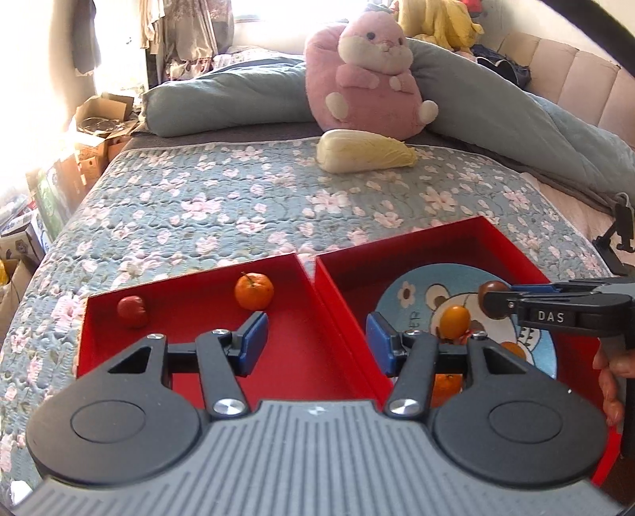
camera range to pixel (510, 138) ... 0.662 m
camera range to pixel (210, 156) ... 0.589 m
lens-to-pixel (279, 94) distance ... 0.700 m
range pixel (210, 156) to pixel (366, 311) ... 0.483 m
